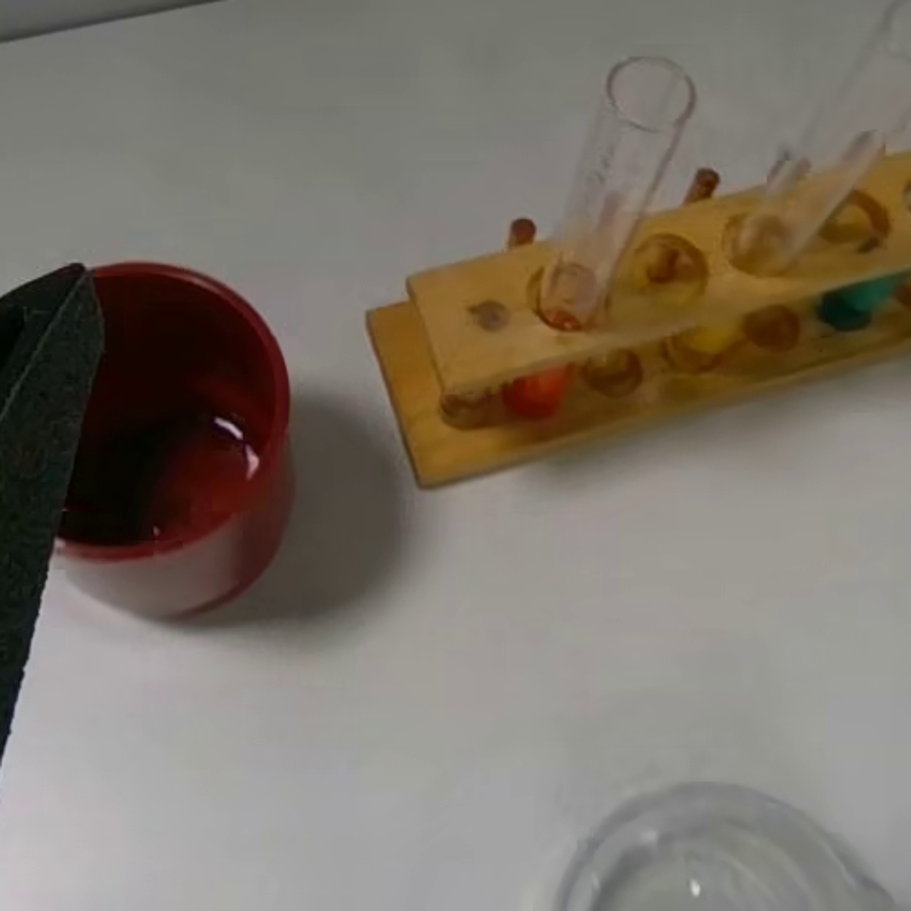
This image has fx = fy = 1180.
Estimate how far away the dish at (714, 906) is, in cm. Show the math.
Physical span ≈ 9.3 cm
Edge pixels: (561, 877), (871, 877)
Span in the image = 871 - 561 = 310 px
Distance from the camera = focal length · physical span / span in the image = 1180 · 9.3 / 310 = 35.4 cm
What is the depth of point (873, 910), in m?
0.344
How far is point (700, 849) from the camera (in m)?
0.347
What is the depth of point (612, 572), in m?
0.385
